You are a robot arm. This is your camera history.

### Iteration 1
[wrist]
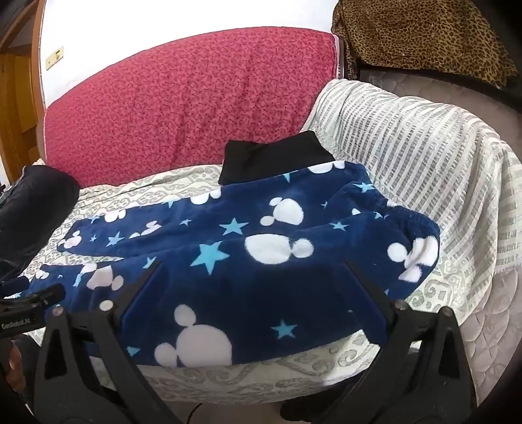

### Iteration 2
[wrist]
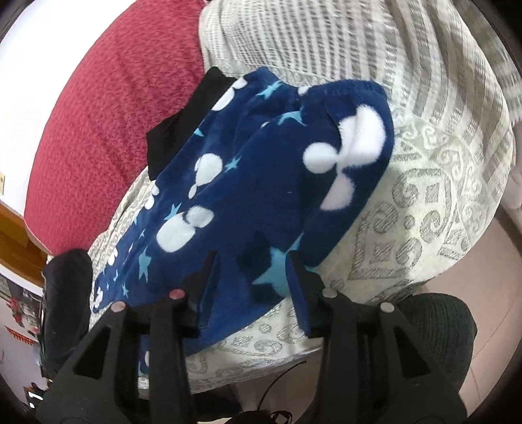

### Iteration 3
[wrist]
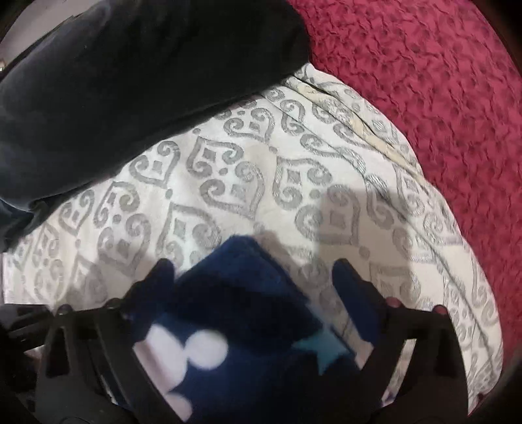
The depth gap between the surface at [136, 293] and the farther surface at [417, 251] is 4 centimeters.
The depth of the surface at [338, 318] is 11 centimeters.
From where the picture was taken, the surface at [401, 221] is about 13 centimeters away.
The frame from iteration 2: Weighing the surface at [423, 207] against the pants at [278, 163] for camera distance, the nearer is the surface at [423, 207].
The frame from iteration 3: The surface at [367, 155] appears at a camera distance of 16 centimeters.
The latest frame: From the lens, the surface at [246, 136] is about 19 centimeters away.
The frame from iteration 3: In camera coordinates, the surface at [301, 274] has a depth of 13 centimeters.
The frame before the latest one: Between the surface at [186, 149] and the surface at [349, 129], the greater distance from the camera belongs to the surface at [186, 149].
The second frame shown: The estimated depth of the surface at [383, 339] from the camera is 5 centimeters.
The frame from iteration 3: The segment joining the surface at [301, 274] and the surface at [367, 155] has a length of 12 centimeters.
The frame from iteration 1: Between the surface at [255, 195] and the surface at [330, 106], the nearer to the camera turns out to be the surface at [255, 195].
